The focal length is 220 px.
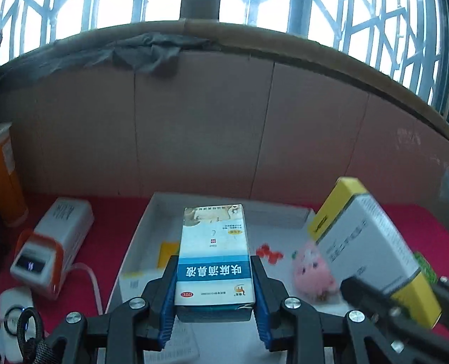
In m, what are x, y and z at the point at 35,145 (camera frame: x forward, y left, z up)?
(0.273, 0.329, 0.076)

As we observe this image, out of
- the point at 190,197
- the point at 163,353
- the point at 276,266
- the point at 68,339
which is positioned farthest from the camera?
the point at 190,197

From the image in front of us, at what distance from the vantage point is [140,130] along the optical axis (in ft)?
0.999

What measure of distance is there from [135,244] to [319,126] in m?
0.333

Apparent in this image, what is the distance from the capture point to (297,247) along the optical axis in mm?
304

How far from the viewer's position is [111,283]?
8.41 inches

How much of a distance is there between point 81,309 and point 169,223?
179mm

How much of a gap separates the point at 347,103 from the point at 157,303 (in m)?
0.395

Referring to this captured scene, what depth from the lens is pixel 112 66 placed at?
9.66 inches

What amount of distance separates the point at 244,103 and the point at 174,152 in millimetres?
132

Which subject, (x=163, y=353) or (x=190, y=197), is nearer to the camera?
(x=163, y=353)

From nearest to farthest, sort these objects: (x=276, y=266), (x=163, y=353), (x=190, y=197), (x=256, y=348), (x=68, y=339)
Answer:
(x=68, y=339)
(x=163, y=353)
(x=256, y=348)
(x=276, y=266)
(x=190, y=197)

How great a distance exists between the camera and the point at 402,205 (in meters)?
0.478

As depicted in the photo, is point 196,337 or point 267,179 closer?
point 196,337

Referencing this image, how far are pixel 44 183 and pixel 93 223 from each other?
0.158 metres

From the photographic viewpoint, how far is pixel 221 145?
33.5 centimetres

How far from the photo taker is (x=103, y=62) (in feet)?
0.779

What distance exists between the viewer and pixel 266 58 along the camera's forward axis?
28.5 centimetres

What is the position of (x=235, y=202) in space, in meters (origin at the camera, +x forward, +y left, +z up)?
(0.326, -0.017, -0.031)

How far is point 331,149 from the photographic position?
364mm

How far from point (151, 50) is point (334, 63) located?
0.306 metres

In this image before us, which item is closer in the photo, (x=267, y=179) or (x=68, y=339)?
(x=68, y=339)

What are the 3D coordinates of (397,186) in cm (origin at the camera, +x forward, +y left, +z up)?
(43.8, -45.2, 0.3)
